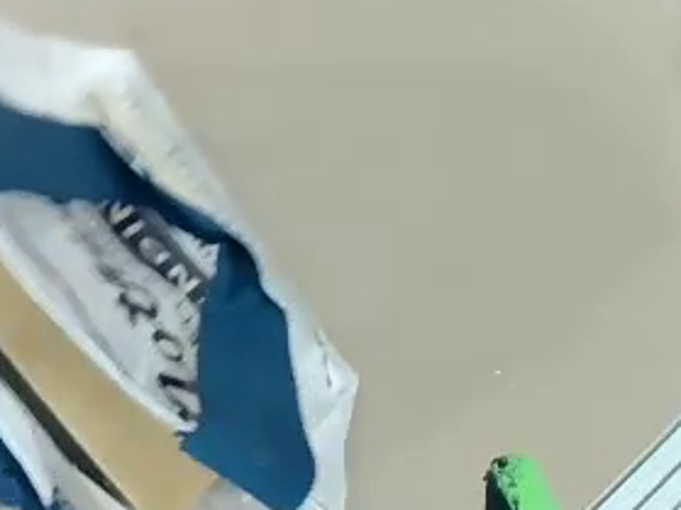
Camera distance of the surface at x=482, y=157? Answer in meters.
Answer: 0.543 m.
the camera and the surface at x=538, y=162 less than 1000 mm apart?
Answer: Yes.
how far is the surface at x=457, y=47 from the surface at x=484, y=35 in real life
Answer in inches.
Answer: 0.8 in.
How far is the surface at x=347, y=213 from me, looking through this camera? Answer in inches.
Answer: 20.8 in.
